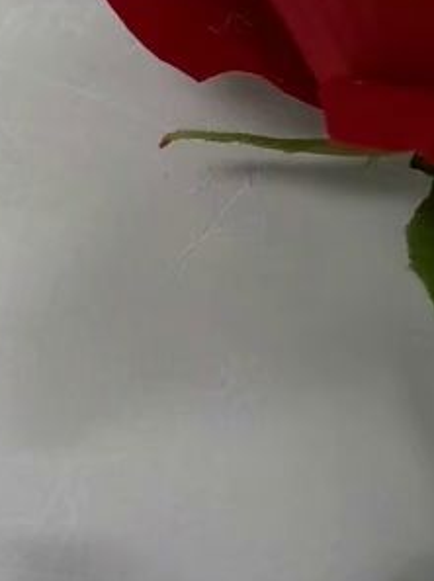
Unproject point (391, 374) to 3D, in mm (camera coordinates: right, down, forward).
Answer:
(28, 13, 121)

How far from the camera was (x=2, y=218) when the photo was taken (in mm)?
123

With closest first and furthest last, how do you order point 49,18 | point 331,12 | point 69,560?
point 331,12 < point 49,18 < point 69,560

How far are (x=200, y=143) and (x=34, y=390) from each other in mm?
50

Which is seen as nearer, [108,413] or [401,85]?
[401,85]

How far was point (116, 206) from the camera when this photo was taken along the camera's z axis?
12.0 centimetres

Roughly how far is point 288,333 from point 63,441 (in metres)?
0.043

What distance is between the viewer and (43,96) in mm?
117

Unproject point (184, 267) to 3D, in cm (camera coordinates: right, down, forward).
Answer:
(-0.5, -0.4, 12.1)

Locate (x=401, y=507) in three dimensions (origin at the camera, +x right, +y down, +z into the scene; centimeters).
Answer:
(3.0, 3.5, 12.7)

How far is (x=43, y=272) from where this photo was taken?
125 millimetres

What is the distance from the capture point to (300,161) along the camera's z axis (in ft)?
0.375

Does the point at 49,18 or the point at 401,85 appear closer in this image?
the point at 401,85

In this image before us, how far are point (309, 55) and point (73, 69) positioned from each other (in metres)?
0.055

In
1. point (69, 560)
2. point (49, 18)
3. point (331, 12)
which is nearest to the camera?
point (331, 12)

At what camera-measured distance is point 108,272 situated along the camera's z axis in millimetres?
123

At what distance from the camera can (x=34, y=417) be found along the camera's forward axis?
0.132 metres

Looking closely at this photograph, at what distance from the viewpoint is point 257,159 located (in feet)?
0.378

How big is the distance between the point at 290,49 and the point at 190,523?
0.083 metres

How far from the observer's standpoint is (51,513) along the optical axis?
0.136 meters

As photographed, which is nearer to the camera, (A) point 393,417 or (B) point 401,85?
(B) point 401,85
